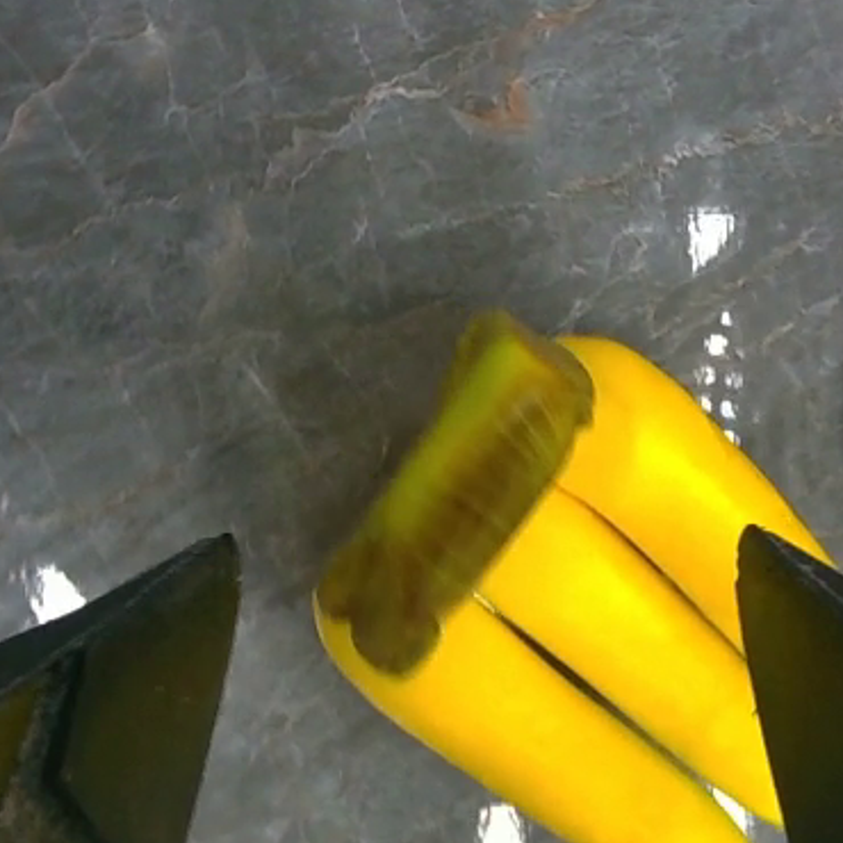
<question>Along the gripper's forward direction, how far do the fingertips have left to the yellow fruit seen at (652, 465)? No need to be exact.</question>
<answer>48 mm.</answer>
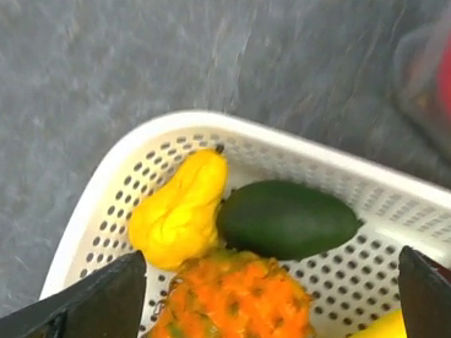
<question>Along the gripper's forward direction, how far do the fingertips have left to the dark green fruit? No need to be exact.</question>
<answer>121 mm.</answer>
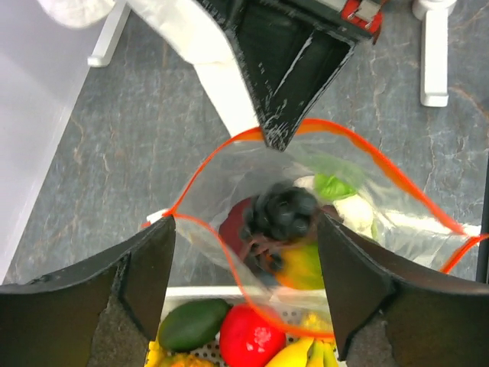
<question>Along the gripper's forward direction, how far do the fingertips have left to the dark green fruit seen at (191, 326)? No need to be exact.</question>
<answer>20 mm.</answer>
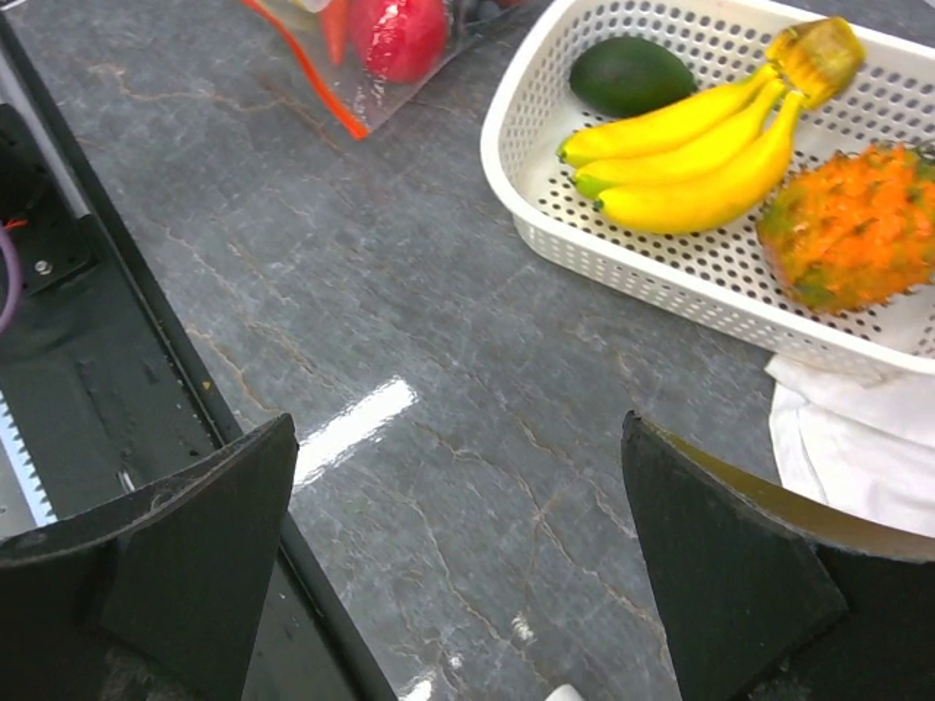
<question>Along the gripper's forward direction, how far do the fingertips have left to the red apple seen at (398, 35)? No need to be exact.</question>
<answer>395 mm.</answer>
